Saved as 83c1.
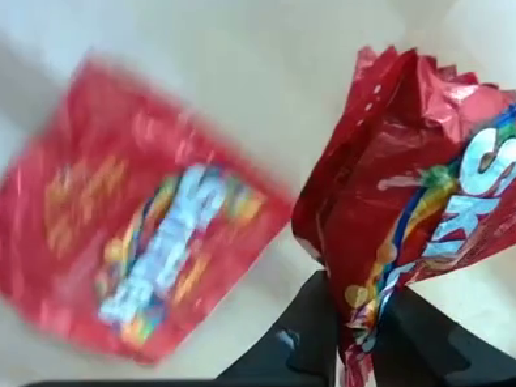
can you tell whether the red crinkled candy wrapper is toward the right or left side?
left
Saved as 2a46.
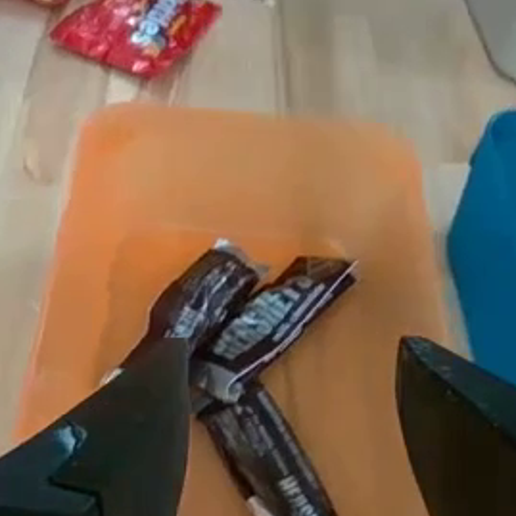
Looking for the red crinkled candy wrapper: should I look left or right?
left
